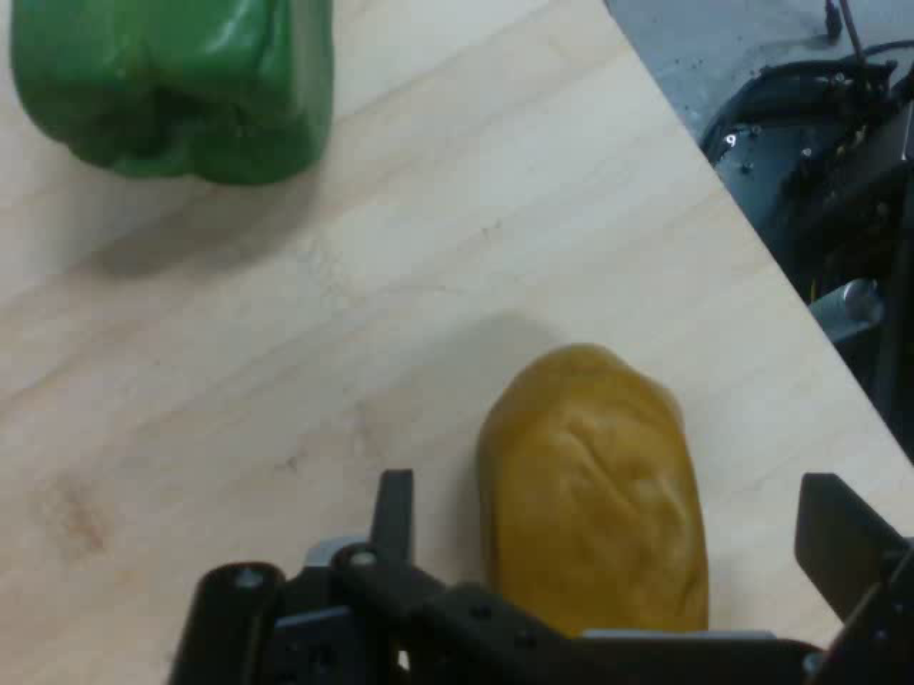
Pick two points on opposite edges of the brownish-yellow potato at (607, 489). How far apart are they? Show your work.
Actual size ≈ 4.6 cm
Edge pixels: (481, 497), (694, 484)
Apparent size = √((694 - 481)² + (497 - 484)²) = 213 px
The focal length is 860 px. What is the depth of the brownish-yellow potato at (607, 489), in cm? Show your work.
Distance = focal length · actual size / apparent size = 860 · 4.6 / 213 = 18.6 cm
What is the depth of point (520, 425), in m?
0.192
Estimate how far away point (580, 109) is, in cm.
25.3
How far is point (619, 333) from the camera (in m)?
0.243
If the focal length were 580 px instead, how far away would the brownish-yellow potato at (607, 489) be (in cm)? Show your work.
Distance = focal length · actual size / apparent size = 580 · 4.6 / 213 = 12.5 cm
